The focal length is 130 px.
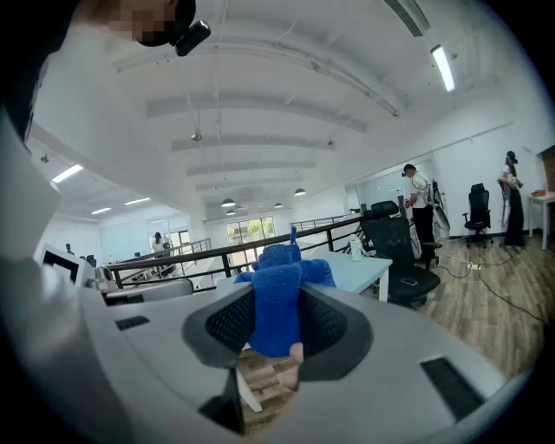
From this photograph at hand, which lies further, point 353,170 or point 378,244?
point 353,170

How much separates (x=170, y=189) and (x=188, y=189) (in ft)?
5.082

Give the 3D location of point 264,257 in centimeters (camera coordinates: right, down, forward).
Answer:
(-1.0, 3.6, 10.5)

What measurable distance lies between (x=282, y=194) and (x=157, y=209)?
20.147 ft

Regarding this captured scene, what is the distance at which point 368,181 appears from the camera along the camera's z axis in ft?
17.040

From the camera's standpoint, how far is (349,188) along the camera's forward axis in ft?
18.891

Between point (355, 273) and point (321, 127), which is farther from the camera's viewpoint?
point (321, 127)

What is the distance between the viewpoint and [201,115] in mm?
2189

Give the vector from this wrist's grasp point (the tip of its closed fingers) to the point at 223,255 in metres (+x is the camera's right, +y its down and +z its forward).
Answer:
(-0.558, 0.383, 1.174)

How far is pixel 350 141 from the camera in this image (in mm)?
4184

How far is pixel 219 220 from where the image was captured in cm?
645.3

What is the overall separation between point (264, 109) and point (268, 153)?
2.293 metres

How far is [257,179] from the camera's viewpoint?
6.162 meters

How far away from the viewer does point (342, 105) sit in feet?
8.197

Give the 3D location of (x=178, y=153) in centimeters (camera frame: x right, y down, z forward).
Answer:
(-292.6, -180.6, 308.8)

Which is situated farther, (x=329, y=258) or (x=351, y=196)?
(x=351, y=196)

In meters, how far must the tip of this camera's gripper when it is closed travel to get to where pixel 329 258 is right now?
1.242

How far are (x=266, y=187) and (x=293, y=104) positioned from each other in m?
4.883

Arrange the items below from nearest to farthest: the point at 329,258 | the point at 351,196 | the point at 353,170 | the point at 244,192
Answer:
the point at 329,258, the point at 353,170, the point at 351,196, the point at 244,192

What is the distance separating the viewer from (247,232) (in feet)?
22.261

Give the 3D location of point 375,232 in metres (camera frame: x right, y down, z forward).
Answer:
(1.172, 0.217, 1.290)

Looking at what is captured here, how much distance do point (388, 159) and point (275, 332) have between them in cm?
478.5

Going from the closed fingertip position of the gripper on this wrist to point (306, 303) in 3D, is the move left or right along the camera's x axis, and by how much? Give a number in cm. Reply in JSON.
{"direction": "right", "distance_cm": 2.8}

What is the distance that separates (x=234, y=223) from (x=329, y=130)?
19.528 feet

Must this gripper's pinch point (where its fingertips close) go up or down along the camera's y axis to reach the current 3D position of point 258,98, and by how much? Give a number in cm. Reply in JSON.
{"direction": "up", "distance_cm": 251.3}

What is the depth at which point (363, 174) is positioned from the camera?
3.928m

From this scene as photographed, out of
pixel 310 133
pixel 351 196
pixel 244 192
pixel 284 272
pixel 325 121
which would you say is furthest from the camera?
pixel 244 192
